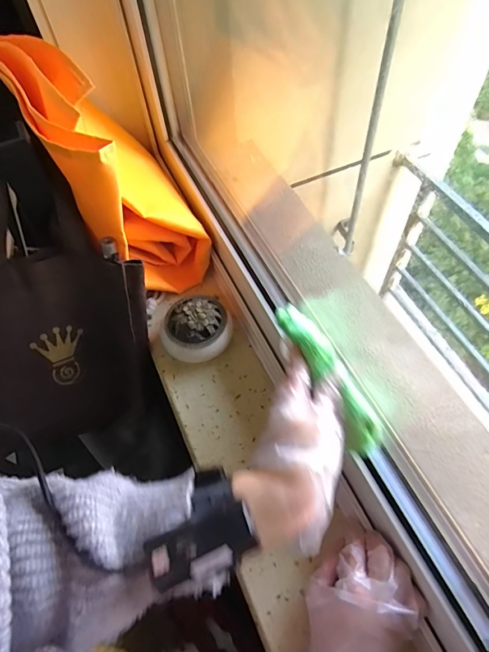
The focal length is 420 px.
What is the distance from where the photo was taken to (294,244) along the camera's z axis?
0.67m

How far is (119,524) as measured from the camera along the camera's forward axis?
0.29 meters

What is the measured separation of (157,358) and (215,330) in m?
0.10

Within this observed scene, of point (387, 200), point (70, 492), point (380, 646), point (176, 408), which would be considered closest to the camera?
point (70, 492)

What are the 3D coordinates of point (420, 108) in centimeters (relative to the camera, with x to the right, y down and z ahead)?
(53.2, -65.8, 126.8)

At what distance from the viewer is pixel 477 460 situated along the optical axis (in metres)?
0.51

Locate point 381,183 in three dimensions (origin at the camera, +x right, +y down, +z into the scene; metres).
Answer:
(0.481, -0.500, 1.467)

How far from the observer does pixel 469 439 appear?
525 mm

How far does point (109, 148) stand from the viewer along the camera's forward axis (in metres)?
0.42

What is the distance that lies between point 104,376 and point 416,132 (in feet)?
4.09

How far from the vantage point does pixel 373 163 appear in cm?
140.9

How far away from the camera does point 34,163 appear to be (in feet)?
1.55

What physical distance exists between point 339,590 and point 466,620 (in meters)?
0.10

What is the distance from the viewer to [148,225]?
55.1 centimetres

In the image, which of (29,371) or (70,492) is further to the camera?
(29,371)

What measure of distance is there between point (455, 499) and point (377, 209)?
1274 mm

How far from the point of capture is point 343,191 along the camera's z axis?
1429 mm

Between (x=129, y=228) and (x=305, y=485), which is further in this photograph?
(x=129, y=228)

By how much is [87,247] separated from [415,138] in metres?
1.22

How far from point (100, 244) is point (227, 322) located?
180 mm

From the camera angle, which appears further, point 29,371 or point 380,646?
point 29,371

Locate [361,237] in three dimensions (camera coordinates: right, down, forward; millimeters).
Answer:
(462, -352, 1655)

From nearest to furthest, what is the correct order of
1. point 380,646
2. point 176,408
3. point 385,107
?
point 380,646
point 176,408
point 385,107
